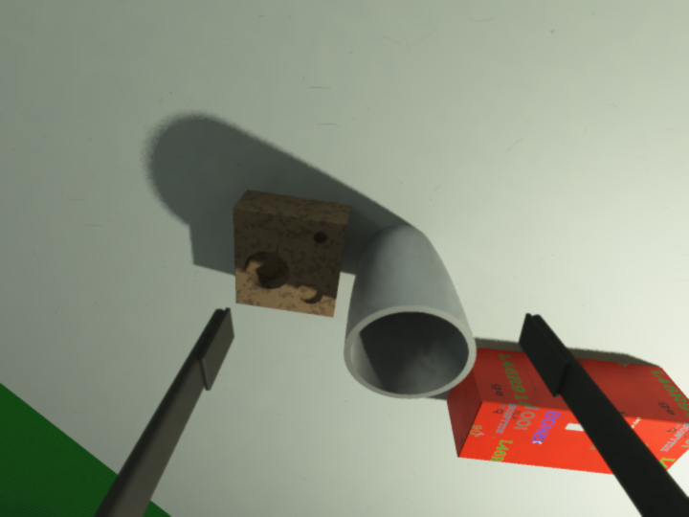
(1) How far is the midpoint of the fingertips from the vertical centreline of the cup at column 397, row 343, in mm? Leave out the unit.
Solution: 60
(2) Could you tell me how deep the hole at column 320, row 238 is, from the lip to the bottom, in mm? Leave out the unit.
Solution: 6
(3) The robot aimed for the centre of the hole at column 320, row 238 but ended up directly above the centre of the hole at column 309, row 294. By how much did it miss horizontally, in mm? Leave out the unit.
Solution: 45
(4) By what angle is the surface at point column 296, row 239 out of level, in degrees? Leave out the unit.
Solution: 0
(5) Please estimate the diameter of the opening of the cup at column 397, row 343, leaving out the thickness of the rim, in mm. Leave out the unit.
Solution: 59
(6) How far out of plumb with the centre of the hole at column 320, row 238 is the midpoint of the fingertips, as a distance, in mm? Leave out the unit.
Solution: 43
